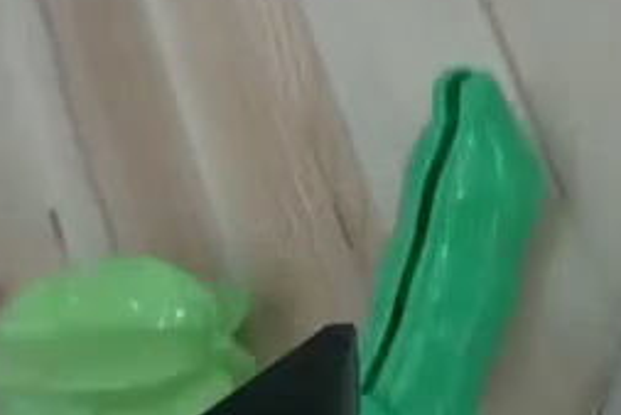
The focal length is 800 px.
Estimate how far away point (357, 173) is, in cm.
20.5
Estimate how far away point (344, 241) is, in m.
0.20
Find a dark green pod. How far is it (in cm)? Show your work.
Location: (450, 281)
Edge pixels: (379, 274), (517, 311)
Apparent size = sqrt((517 - 379)**2 + (311 - 274)**2) = 143 px
Actual size ~ 3.1 cm
Distance from the camera = focal length * actual size / apparent size = 800 * 3.1 / 143 = 17.3 cm
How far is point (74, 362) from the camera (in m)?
0.18
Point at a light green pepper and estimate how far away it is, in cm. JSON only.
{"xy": [106, 357], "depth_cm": 17.5}
